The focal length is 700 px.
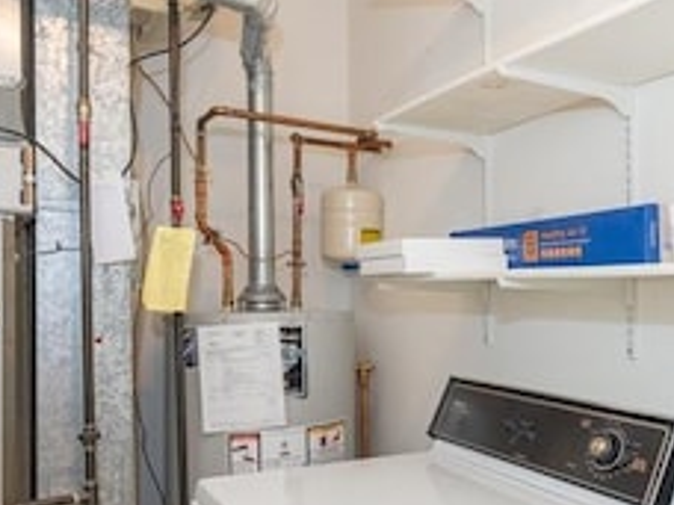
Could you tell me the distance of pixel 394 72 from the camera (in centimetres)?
264

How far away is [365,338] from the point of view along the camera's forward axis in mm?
2753

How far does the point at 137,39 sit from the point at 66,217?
0.80m

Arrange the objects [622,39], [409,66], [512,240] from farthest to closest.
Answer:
[409,66] → [512,240] → [622,39]

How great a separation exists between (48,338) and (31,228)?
0.29 m

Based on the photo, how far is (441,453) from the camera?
1.75 meters

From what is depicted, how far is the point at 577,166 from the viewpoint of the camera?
178 cm

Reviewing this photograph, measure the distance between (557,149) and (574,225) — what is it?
454 millimetres

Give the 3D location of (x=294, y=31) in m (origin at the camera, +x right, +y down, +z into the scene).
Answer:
(-0.14, -0.86, 2.89)

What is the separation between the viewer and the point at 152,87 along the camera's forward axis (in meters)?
2.60

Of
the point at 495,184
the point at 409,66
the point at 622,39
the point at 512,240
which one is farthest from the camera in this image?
the point at 409,66

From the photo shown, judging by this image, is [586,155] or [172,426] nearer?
[586,155]

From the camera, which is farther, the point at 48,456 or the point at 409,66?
the point at 409,66

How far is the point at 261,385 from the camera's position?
2116 millimetres

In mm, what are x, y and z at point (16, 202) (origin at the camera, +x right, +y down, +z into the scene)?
(-742, -109, 1808)

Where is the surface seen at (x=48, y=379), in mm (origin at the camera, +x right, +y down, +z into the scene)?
(-739, 347, 1965)

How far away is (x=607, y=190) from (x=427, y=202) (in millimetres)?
857

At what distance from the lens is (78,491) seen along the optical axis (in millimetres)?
1934

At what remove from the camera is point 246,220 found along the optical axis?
2.65 metres

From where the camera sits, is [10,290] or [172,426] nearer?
[10,290]

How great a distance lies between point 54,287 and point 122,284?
0.17 meters

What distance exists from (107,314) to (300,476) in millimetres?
770

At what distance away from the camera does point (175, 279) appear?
2.11m
